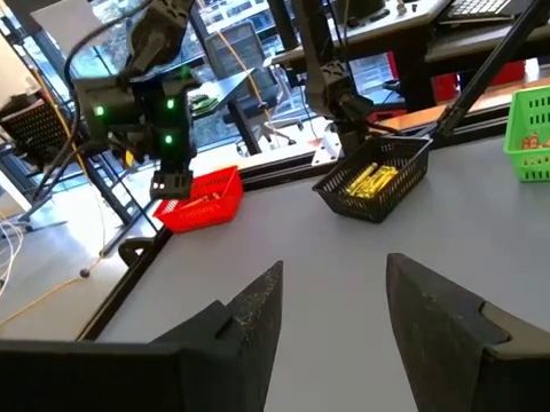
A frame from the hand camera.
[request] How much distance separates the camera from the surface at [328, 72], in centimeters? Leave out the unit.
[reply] 57.8
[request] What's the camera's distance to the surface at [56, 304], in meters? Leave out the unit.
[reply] 2.540
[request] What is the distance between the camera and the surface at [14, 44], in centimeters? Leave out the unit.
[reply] 330.3
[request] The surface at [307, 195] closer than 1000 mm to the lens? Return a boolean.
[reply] True
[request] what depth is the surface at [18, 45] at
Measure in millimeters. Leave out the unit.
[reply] 3305
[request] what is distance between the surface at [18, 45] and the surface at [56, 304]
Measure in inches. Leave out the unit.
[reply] 91.3
